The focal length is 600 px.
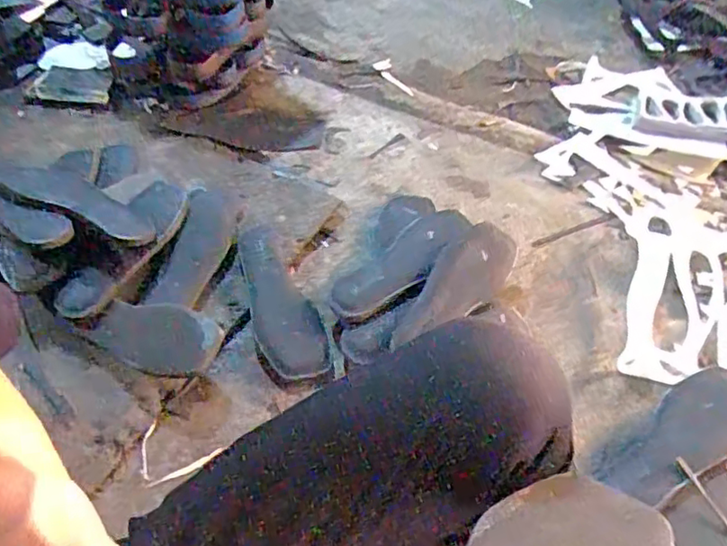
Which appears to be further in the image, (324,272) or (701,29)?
(701,29)

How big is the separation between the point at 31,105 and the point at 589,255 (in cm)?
90.9

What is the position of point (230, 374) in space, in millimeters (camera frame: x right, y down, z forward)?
(-168, 128, 754)

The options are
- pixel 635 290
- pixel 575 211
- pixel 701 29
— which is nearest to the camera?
pixel 635 290

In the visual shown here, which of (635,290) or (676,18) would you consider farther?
(676,18)

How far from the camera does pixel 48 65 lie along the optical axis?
3.412 ft

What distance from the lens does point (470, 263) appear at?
0.819 m

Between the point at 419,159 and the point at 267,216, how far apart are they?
287 millimetres

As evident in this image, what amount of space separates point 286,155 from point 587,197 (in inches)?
19.22

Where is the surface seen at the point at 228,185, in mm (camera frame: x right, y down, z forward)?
(-206, -134, 911)

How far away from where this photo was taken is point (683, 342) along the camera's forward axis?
76.5cm

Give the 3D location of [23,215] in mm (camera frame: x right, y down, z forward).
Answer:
(-427, -72, 747)

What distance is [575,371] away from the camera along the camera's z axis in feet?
2.556

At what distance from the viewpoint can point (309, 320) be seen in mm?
802

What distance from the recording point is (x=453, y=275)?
82.5cm

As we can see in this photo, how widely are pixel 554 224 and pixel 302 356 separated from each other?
1.455ft

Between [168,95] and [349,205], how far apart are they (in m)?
0.367

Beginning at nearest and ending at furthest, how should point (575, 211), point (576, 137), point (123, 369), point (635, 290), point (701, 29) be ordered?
point (123, 369) < point (635, 290) < point (575, 211) < point (576, 137) < point (701, 29)

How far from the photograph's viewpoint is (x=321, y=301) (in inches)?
32.05

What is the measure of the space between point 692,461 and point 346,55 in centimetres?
95.2

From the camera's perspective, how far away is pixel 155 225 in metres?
0.776

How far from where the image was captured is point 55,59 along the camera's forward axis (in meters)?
1.072

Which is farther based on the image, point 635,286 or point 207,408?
point 635,286
